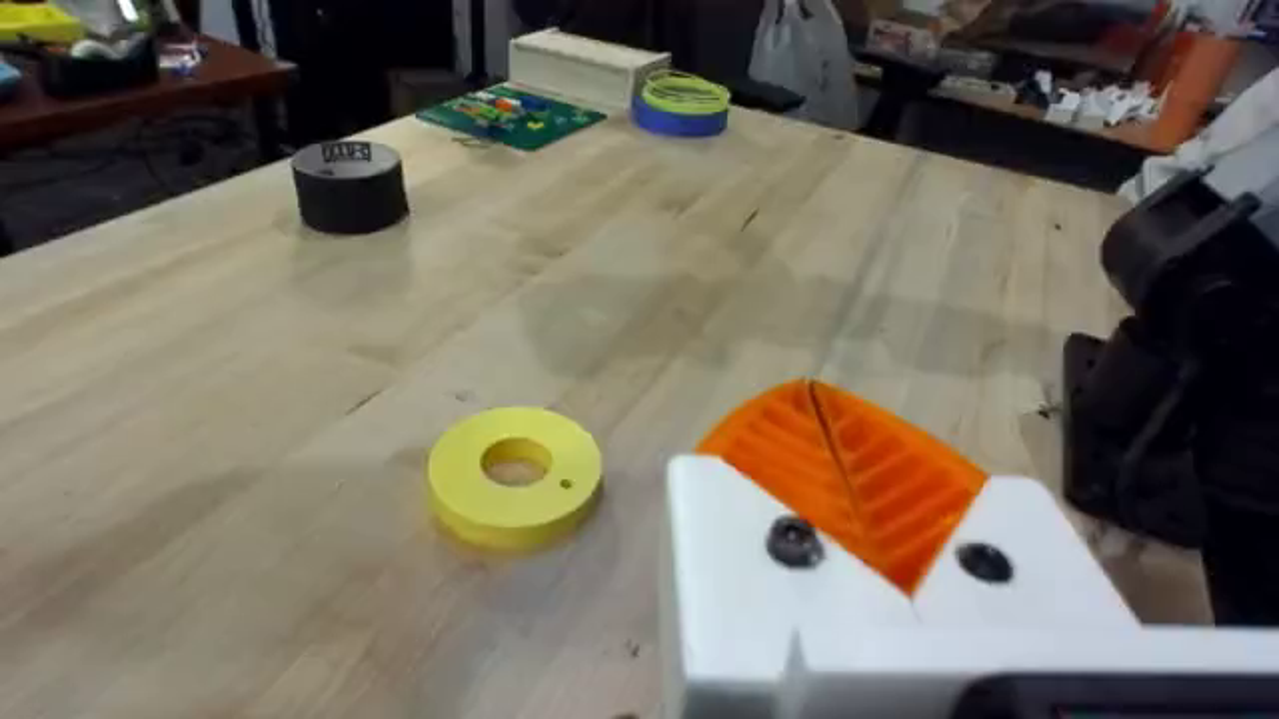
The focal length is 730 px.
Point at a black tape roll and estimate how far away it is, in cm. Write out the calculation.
Position in the image: (348, 172)
Edge pixels: (298, 195), (403, 178)
Size in the image = √((403 - 298)² + (195 - 178)²) = 106 px
Actual size ≈ 8.0 cm
Depth = focal length × actual size / size in the image = 730 × 8.0 / 106 = 55.1 cm
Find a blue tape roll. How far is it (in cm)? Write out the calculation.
Position in the image: (664, 122)
Edge pixels: (632, 111), (725, 128)
Size in the image = √((725 - 632)² + (128 - 111)²) = 95 px
Actual size ≈ 11.2 cm
Depth = focal length × actual size / size in the image = 730 × 11.2 / 95 = 86.1 cm
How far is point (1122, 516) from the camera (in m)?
0.392
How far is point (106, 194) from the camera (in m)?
2.381
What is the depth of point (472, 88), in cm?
241.9
